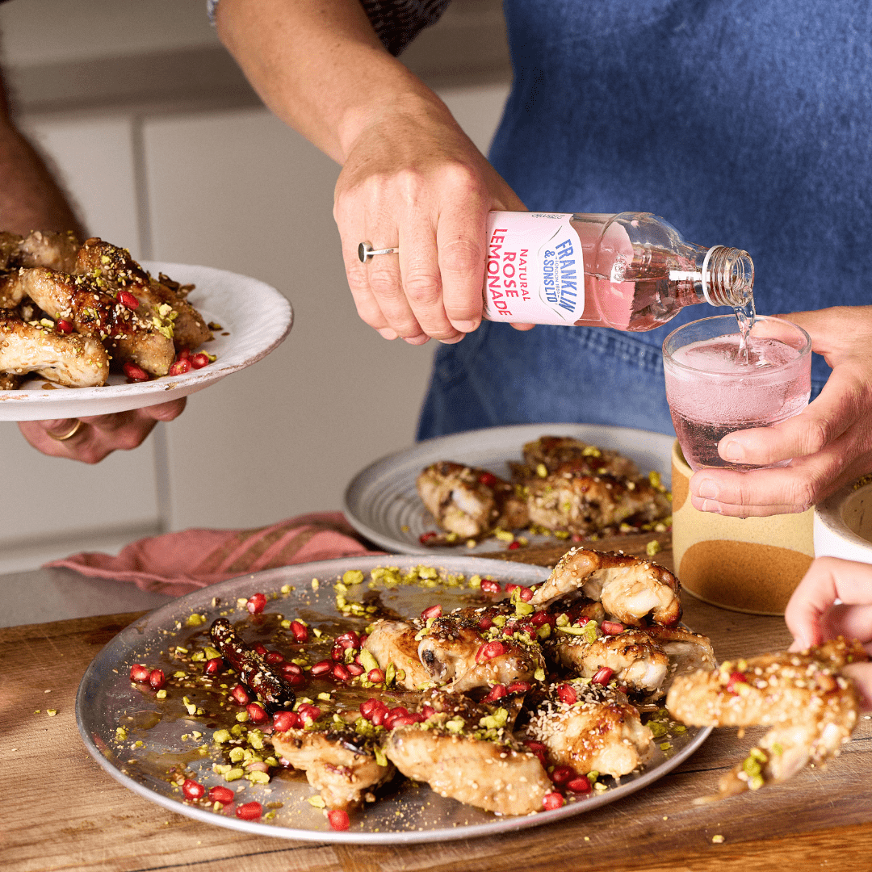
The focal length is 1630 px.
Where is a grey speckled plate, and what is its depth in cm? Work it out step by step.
Pixel: (294, 813)
Endpoints: (80, 690), (686, 756)
Size in the image = sqrt((686 - 80)^2 + (756 - 690)^2) = 610 px
Real size ≈ 28.4 cm
Depth = focal length * real size / size in the image = 1630 * 28.4 / 610 = 75.9 cm
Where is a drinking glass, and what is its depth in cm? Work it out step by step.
Pixel: (732, 381)
Endpoints: (673, 423), (804, 330)
Size in the image = sqrt((804 - 673)^2 + (423 - 330)^2) = 161 px
Real size ≈ 7.7 cm
Depth = focal length * real size / size in the image = 1630 * 7.7 / 161 = 78.0 cm
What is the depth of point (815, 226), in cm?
107.8
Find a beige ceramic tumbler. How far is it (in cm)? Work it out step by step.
Pixel: (737, 552)
Endpoints: (672, 513), (798, 584)
Size in the image = sqrt((798 - 672)^2 + (584 - 513)^2) = 145 px
Real size ≈ 7.8 cm
Depth = focal length * real size / size in the image = 1630 * 7.8 / 145 = 87.7 cm
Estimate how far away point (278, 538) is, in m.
1.022
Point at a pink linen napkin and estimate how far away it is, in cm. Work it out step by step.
Pixel: (220, 554)
Endpoints: (48, 567), (378, 551)
Size in the image = sqrt((378 - 48)^2 + (567 - 551)^2) = 330 px
Real size ≈ 20.6 cm
Depth = focal length * real size / size in the image = 1630 * 20.6 / 330 = 101.8 cm
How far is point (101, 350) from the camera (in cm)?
86.4
